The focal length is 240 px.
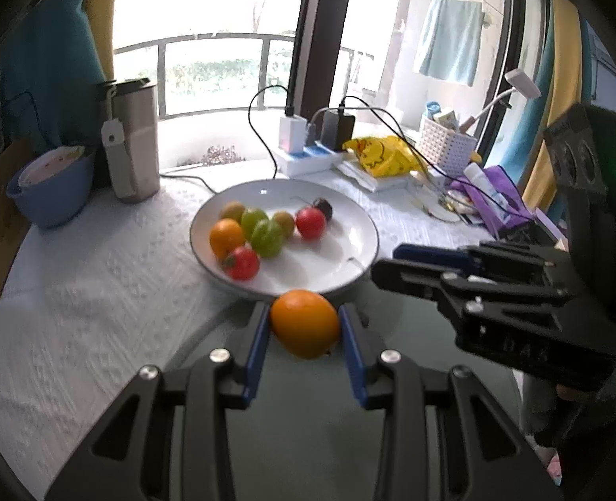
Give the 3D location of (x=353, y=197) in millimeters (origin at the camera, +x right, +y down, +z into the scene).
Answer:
(65, -76, 337)

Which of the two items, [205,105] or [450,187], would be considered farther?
[205,105]

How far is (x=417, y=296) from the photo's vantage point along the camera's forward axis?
11.4cm

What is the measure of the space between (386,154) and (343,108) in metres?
0.099

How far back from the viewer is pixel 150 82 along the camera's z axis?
199mm

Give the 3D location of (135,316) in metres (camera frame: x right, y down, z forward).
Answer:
(-0.142, 0.055, 0.158)

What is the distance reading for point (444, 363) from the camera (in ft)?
0.546

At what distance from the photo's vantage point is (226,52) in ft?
4.027

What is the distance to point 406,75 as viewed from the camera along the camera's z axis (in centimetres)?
154.3

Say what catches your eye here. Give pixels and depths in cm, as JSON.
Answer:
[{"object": "orange", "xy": [306, 323], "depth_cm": 10.6}]

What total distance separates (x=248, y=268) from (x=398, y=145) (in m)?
0.359

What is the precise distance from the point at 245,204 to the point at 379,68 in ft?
7.196

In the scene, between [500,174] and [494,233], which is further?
[500,174]

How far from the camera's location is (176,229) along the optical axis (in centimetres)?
24.1

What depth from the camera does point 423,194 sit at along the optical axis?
0.381 metres

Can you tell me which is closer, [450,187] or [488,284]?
[488,284]

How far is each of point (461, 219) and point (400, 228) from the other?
0.466 ft

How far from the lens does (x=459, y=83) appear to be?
39.58 inches
